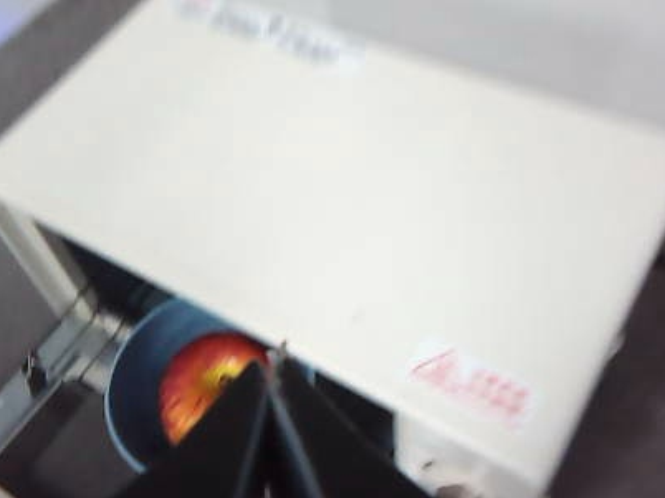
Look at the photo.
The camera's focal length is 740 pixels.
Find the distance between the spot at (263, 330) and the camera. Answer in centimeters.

That's 33.0 cm.

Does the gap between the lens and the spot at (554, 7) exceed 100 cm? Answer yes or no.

no

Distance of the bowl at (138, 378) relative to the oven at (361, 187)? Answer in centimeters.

I'd say 17.1 cm.

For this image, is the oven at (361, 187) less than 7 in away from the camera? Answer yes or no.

no

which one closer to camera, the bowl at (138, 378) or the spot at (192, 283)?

It's the spot at (192, 283).

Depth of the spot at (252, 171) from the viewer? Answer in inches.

Looks like 15.2 in.

